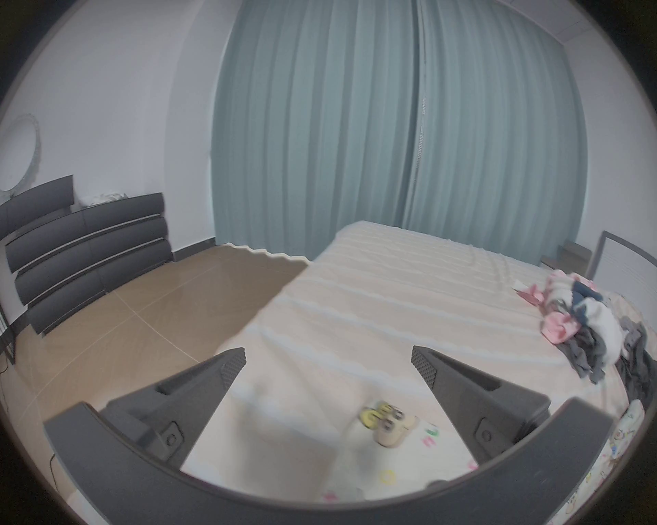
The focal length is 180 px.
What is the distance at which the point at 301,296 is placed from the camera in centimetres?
29.0

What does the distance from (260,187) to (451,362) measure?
5.018 feet

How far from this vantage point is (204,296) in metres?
0.884

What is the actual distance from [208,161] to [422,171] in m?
1.688

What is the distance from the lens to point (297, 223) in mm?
1367

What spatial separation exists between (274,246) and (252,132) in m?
0.969

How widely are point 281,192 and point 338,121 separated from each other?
0.662m

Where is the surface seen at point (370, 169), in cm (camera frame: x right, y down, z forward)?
(27.7, -60.6, 106.1)

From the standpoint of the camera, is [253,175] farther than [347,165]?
Yes

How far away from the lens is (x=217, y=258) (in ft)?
4.472

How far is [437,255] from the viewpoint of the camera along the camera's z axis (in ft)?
1.820

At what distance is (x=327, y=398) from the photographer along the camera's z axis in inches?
5.39

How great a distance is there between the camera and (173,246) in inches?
45.54

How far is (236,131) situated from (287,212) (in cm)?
81.3

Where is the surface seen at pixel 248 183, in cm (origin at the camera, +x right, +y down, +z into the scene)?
(-65.1, -64.9, 131.0)

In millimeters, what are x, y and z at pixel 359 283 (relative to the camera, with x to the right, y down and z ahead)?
(62, 41, 343)

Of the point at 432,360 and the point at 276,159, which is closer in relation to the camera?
the point at 432,360

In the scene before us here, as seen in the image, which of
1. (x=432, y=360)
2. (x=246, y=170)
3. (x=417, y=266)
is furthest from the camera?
(x=246, y=170)

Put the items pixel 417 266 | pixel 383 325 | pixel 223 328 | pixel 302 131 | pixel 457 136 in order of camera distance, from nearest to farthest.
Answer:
pixel 383 325
pixel 417 266
pixel 223 328
pixel 457 136
pixel 302 131

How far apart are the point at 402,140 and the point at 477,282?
3.214ft

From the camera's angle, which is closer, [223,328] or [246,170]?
[223,328]

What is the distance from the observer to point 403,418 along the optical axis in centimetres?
11.8

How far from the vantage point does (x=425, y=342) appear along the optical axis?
0.206 m
